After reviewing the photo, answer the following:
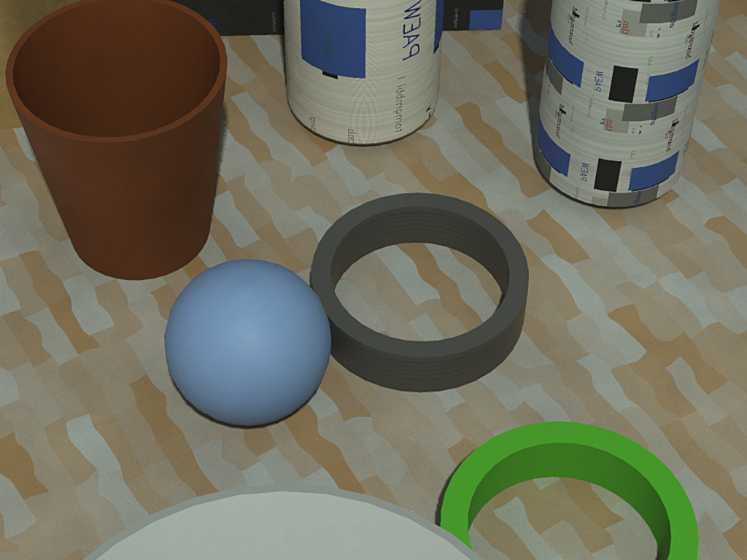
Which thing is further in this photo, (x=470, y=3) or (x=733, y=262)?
(x=470, y=3)

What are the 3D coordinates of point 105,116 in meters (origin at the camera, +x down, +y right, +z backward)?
(-0.073, -0.120, -0.718)

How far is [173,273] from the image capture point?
2.335 ft

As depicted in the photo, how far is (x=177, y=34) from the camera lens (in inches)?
27.05

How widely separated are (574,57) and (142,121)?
0.641 ft

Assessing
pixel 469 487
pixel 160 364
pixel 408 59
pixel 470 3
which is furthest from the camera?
pixel 470 3

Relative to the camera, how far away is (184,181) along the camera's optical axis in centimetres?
66.5

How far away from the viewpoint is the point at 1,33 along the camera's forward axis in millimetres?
727

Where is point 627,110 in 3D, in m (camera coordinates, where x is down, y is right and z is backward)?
(-0.073, 0.109, -0.687)

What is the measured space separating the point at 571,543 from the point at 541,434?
0.044 meters

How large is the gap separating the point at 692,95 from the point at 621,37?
2.29 inches

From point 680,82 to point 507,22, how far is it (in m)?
0.162

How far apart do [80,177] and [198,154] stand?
0.159ft

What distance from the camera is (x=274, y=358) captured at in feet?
2.015

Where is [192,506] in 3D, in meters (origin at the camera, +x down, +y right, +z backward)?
(0.073, -0.059, -0.521)

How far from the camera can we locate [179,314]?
0.626 metres

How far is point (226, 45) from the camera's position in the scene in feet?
2.662

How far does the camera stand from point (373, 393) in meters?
0.670

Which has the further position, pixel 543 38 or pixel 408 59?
pixel 543 38

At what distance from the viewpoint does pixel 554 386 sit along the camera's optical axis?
67.4 cm

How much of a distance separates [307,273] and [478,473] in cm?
14.2

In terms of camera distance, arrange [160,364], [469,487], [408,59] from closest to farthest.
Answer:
[469,487]
[160,364]
[408,59]
